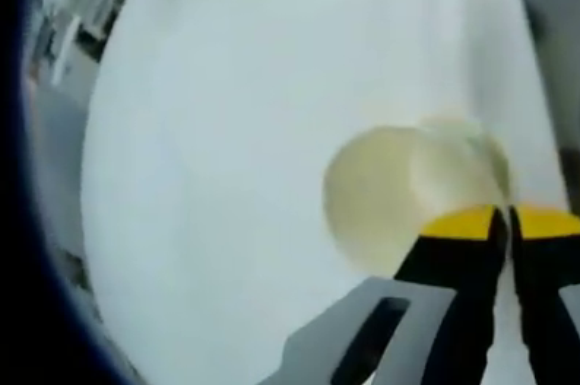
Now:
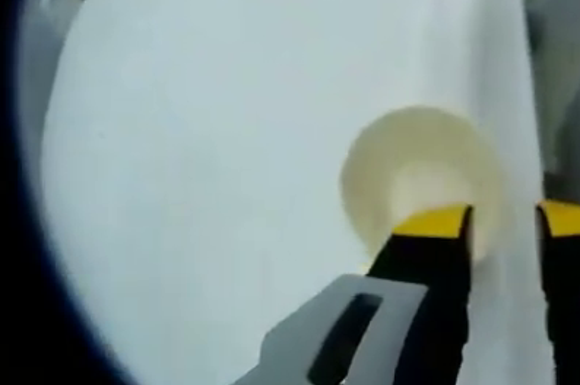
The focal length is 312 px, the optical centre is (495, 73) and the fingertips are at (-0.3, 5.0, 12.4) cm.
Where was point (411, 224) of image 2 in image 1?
[438, 226]
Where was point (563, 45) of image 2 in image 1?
[565, 33]
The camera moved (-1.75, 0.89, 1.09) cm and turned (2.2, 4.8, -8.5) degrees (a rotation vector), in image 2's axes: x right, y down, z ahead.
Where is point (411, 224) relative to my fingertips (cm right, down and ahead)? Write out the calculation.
In image 1: (438, 226)
Lens distortion: too large to triangulate
Depth ≈ 9.2 cm
Right of the camera ≈ -2.8 cm
Down from the camera ≈ 5.0 cm
From the fingertips = (right, down, depth) - fingertips = (-2.8, 5.0, 9.2) - (-0.3, 5.0, 12.4) = (-2.5, 0.0, -3.2) cm
Would closing now pinch that exact spot? maybe
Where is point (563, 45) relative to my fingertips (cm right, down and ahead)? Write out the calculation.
In image 1: (565, 33)
Lens distortion: small
With the camera's turn undone = (565, 33) rotated by (-2.2, -4.8, 8.5) degrees = (542, 54)
Parallax in x = 542 - 563 = -21 px
Pixels from centre = 542 - 495 = 47 px
Depth = (focal length * move right - pixels from centre * move ahead) / parallax = (312 * (-1.75) - 47 * 1.09) / (-21) = (-546 - 51.23) / (-21) = -597.23 / (-21) = 28.4 cm
Right of the camera = (x - centre x) * depth / focal length = (563 - 495) * 28.4 / 312 = 6.2 cm
Down from the camera = (y - centre y) * depth / focal length = (45 - 73) * 28.4 / 312 = -2.5 cm
From the fingertips = (right, down, depth) - fingertips = (6.2, -2.5, 28.4) - (-0.3, 5.0, 12.4) = (6.5, -7.5, 16.0) cm
Would closing now pinch that exact spot? no
